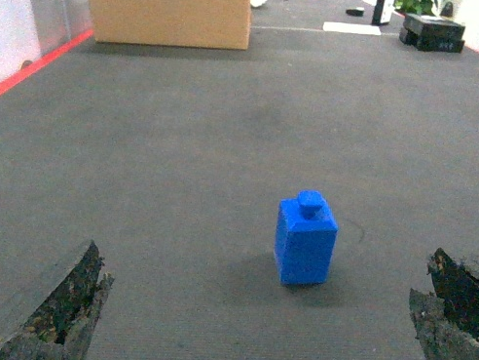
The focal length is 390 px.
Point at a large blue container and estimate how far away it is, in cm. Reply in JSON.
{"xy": [308, 228], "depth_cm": 34.7}
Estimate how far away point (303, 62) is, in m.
1.077
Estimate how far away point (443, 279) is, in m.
0.095
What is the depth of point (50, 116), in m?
0.708
